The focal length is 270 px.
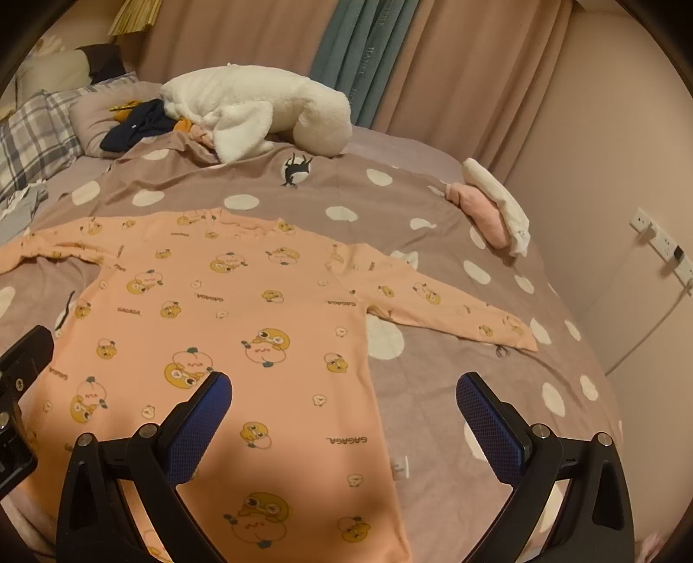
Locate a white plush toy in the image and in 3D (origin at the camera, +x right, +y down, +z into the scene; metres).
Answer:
(260, 113), at (-0.180, -0.387, 0.443)

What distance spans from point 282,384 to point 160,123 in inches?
27.48

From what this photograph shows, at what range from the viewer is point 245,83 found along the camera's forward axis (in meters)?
0.420

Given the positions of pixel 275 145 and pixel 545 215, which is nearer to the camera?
pixel 275 145

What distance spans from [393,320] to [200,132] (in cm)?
56.8

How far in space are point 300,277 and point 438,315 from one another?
19.0 centimetres

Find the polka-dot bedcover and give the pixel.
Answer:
(455, 390)

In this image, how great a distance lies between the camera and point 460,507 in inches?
6.64

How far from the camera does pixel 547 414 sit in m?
0.271

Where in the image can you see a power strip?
[663, 247]

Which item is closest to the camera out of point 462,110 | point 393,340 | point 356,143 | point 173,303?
point 173,303

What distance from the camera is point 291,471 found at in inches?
6.46

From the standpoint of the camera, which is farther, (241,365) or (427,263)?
(427,263)

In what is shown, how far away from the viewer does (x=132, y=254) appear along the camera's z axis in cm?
26.0

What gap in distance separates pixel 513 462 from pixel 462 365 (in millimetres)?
266

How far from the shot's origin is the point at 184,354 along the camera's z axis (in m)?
0.201

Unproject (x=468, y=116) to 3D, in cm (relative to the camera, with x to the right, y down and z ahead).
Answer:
(63.7, -94.1, 104.4)

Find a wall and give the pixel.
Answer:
(628,173)

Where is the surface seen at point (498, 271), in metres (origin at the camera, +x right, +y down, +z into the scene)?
(0.347, -0.058, 0.535)

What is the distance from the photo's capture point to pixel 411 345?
0.302 m

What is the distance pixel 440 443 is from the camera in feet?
0.714
